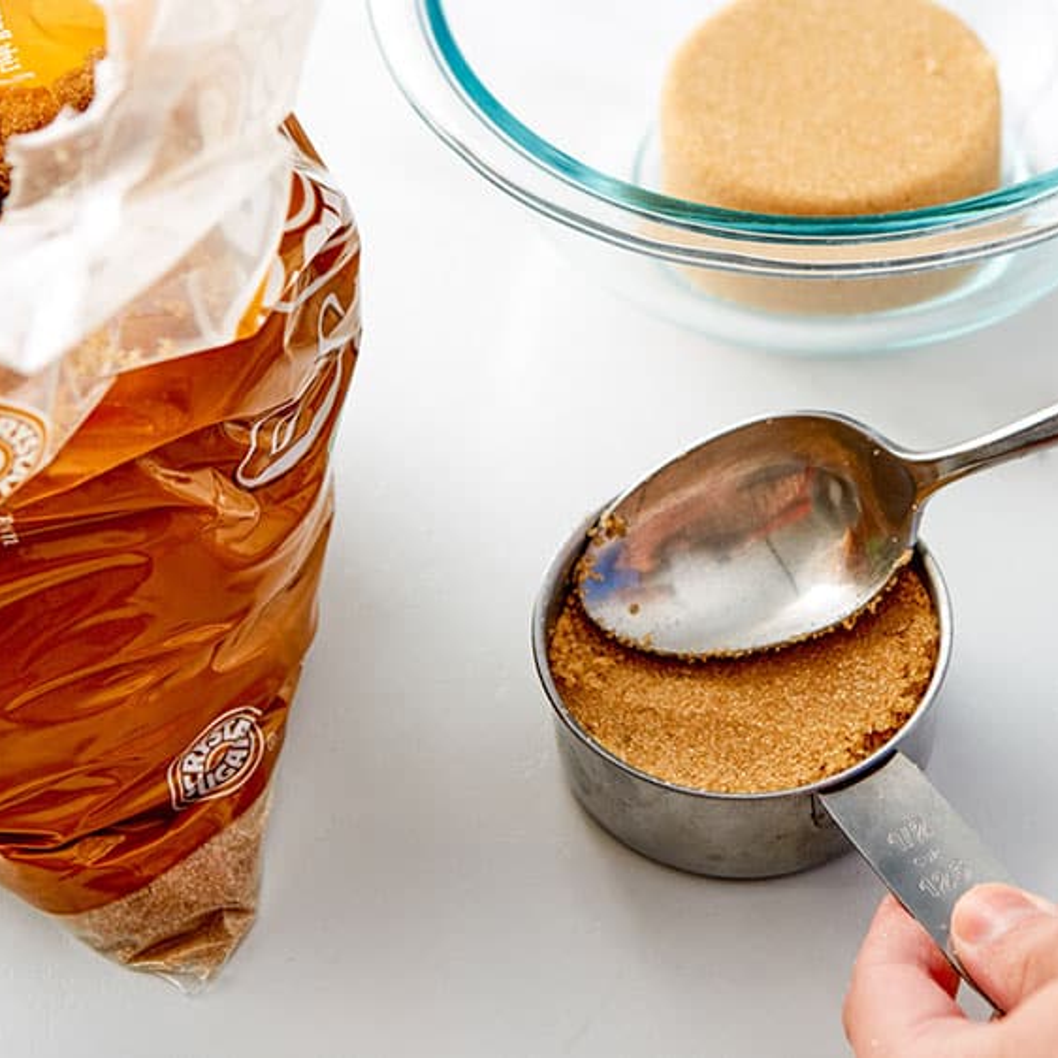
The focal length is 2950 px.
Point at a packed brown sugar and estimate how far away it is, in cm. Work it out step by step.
Position in the image: (752, 697)
Endpoints: (571, 712), (929, 678)
Size in pixels = sqrt((929 - 571)**2 + (712 - 678)**2) = 360 px
True size ~ 7.0 cm
Distance = focal length * true size / size in pixels = 2950 * 7.0 / 360 = 57.4 cm
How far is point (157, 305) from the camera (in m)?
0.49
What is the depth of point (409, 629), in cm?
61.2
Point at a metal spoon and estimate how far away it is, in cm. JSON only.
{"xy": [785, 526], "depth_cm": 60.0}
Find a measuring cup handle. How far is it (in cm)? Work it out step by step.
Position in the image: (915, 848)
Endpoints: (866, 776), (1002, 1011)
Size in pixels = sqrt((1002 - 866)**2 + (1011 - 776)**2) = 272 px
True size ~ 5.0 cm
Distance = focal length * true size / size in pixels = 2950 * 5.0 / 272 = 54.2 cm
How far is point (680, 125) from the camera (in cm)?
65.4
